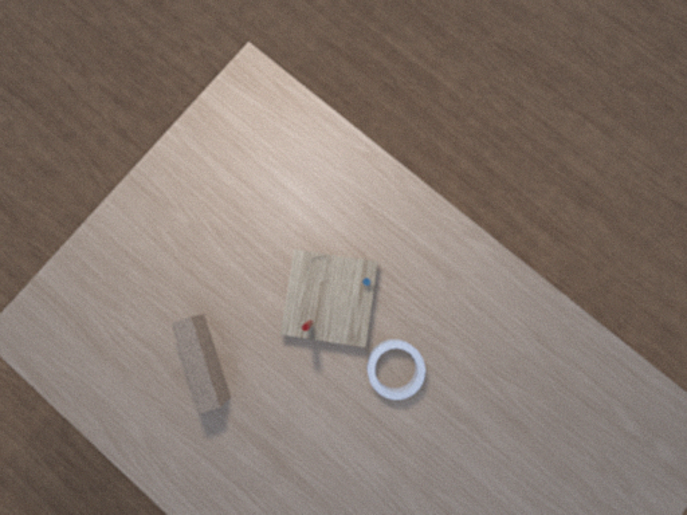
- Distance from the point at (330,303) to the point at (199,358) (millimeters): 240
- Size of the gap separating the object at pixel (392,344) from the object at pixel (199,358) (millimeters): 253
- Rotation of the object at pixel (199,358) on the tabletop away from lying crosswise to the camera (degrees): 70
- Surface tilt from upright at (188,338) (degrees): 89
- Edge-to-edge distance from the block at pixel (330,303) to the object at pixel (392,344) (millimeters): 16
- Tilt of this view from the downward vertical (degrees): 5
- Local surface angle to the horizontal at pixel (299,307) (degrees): 0
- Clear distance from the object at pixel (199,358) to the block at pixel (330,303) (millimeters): 127
